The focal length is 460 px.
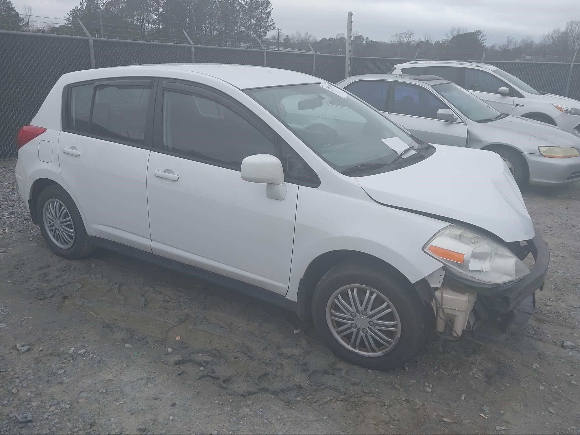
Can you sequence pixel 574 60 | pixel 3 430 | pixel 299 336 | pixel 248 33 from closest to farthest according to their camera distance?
pixel 3 430
pixel 299 336
pixel 574 60
pixel 248 33

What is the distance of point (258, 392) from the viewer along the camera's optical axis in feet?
9.45

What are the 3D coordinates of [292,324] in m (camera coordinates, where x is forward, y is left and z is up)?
(3.63, -0.02, -0.84)

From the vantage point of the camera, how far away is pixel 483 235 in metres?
2.73

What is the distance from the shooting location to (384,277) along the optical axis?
2798 mm

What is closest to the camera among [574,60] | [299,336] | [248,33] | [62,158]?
[299,336]

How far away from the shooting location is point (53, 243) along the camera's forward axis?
460cm

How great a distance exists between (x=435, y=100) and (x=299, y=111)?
4544mm

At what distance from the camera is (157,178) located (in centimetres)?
357

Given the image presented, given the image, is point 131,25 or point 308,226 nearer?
point 308,226

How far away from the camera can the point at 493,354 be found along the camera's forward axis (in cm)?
327

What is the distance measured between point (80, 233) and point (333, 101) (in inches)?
103

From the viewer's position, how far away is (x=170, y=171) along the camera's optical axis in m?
3.52

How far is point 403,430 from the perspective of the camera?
2.59 meters

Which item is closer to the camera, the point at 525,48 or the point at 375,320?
the point at 375,320

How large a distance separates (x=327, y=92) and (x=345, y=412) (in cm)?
255

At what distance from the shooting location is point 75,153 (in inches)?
160

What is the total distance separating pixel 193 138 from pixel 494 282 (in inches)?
90.6

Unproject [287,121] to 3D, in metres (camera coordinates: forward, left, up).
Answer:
(3.24, 0.02, 0.67)

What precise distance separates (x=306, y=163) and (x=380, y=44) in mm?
22304

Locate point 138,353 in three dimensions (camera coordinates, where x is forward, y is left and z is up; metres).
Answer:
(3.24, 1.05, -0.95)

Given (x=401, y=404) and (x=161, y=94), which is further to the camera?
(x=161, y=94)

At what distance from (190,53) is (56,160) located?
768 cm
